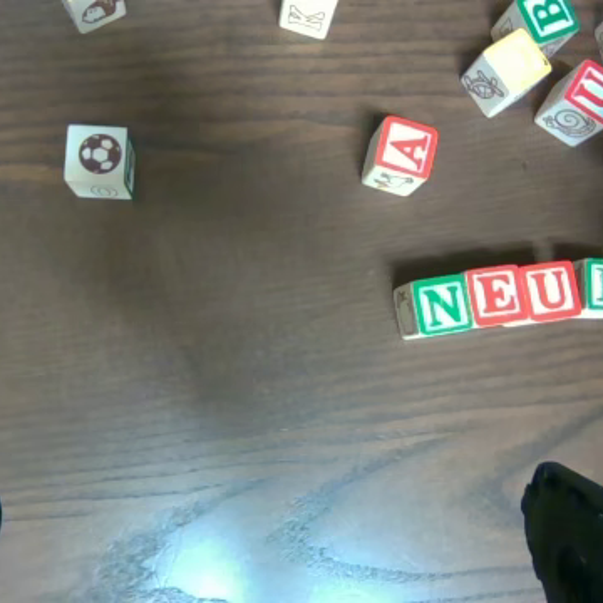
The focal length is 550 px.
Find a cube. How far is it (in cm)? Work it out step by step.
Position in the image: (511, 66)
Endpoints: (488, 49), (522, 95)
Apparent size = √((522 − 488)² + (95 − 49)²) = 57 px
Actual size ≈ 3.1 cm
Distance from the camera = focal length × actual size ÷ apparent size = 550 × 3.1 ÷ 57 = 29.9 cm
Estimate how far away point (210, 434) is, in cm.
29.2
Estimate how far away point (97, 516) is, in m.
0.283
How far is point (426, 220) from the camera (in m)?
0.316
